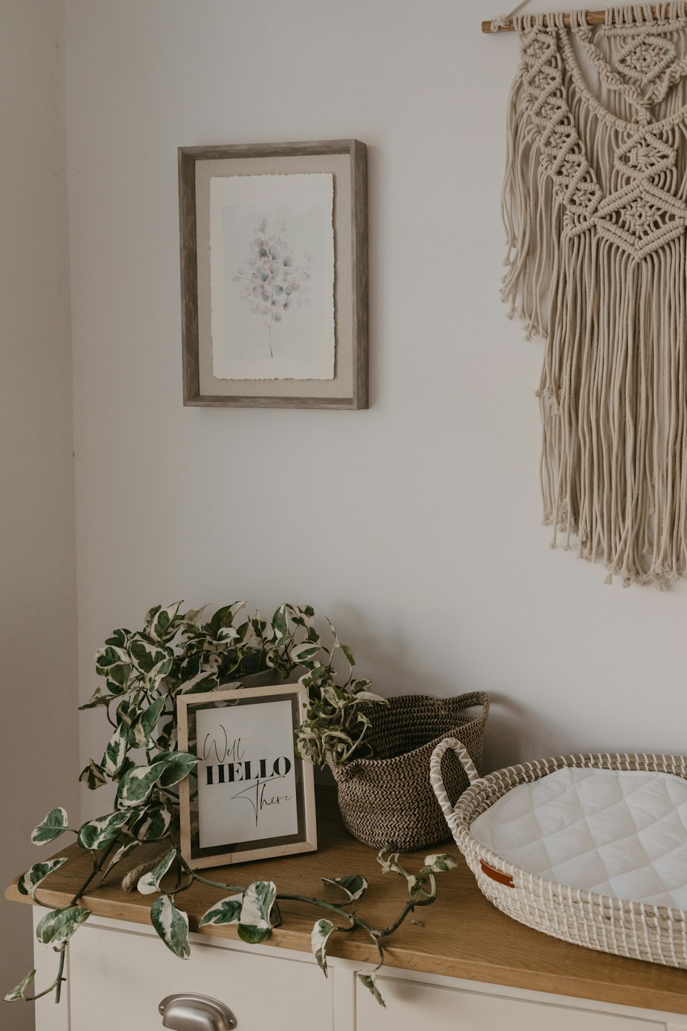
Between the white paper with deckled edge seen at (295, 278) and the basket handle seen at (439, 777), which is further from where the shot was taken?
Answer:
The white paper with deckled edge
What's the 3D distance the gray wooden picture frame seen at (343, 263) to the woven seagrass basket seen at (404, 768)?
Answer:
0.70 metres
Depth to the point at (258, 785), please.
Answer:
1.83 metres
